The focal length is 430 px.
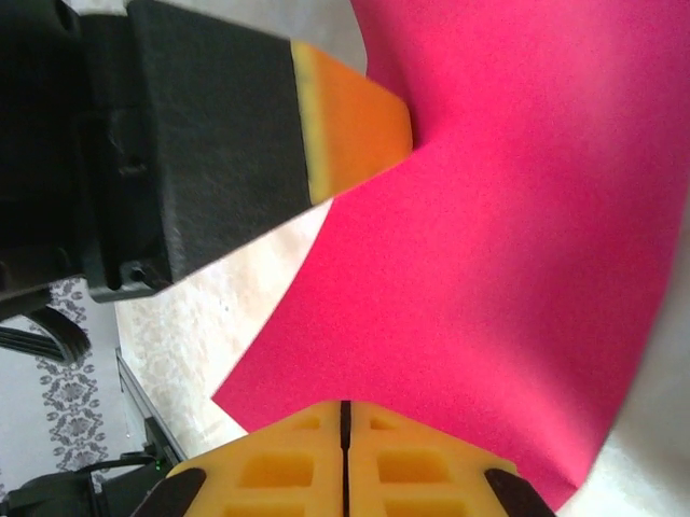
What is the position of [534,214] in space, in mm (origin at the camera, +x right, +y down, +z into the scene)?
(42, -11, 95)

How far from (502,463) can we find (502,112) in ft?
0.243

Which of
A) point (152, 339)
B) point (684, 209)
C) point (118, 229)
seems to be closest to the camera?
point (684, 209)

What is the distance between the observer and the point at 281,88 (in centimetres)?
8.9

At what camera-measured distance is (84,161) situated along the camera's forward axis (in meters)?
0.091

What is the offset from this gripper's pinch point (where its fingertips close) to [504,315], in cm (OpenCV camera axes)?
(3.9, -2.2, 1.1)

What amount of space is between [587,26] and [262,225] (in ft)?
0.247

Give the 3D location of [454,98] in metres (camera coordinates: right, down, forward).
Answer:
(0.028, -0.042, 0.107)

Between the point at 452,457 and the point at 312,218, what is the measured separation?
0.115m

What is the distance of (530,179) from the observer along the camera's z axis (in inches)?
3.71

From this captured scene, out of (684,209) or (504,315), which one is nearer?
(684,209)

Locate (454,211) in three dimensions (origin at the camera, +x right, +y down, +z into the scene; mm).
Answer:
(29, -14, 112)

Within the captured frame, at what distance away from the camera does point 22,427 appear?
608 millimetres

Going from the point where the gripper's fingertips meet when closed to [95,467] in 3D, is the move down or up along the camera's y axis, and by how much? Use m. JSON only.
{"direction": "down", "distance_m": 0.163}

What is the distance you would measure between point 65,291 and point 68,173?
62.9 cm

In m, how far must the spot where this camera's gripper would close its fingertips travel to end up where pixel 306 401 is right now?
0.104

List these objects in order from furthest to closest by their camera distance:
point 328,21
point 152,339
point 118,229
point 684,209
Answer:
point 152,339 > point 328,21 > point 118,229 > point 684,209

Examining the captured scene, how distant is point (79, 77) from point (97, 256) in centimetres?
4.0

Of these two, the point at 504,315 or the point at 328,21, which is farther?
the point at 328,21

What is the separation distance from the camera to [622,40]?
7.6 centimetres

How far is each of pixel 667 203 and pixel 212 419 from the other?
0.309m

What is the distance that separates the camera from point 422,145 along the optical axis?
11.7 cm

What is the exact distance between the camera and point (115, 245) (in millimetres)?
98

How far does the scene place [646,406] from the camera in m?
0.082

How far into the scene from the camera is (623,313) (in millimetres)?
83

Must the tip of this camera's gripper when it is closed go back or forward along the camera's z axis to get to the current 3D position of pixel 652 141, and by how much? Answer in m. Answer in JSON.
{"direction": "back", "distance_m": 0.018}
